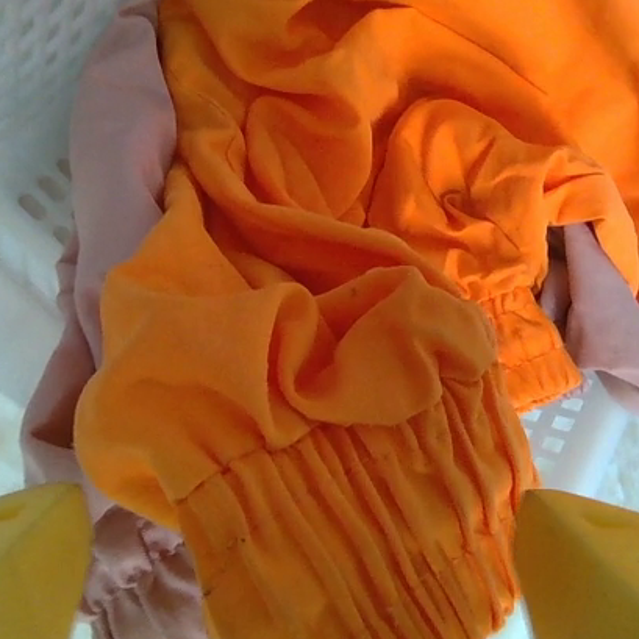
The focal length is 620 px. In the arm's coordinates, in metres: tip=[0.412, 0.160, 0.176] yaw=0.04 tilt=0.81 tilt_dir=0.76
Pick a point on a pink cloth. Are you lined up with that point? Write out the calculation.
Pink cloth: pixel (142, 599)
Going straight down, the gripper lands at: (302, 516)
Offset right in the picture ≈ -0.015 m
Offset up in the picture ≈ -0.017 m
Picture right, in the arm's axes = (cos(yaw), sin(yaw)) = (cos(0.04), sin(0.04)) = (0.999, 0.040)
Picture up, in the arm's axes = (-sin(yaw), cos(yaw)) = (-0.040, 0.999)
Move = offset right × picture right + offset up × picture up = -0.015 × (0.999, 0.040) + (-0.017) × (-0.040, 0.999) = (-0.014, -0.018) m
New position = tip + move = (0.412, 0.160) + (-0.014, -0.018) = (0.398, 0.142) m
Length of the move = √((-0.014)² + (-0.018)²) = 0.023 m
Lined up (within 0.02 m)? 0.023 ≥ 0.02, so no
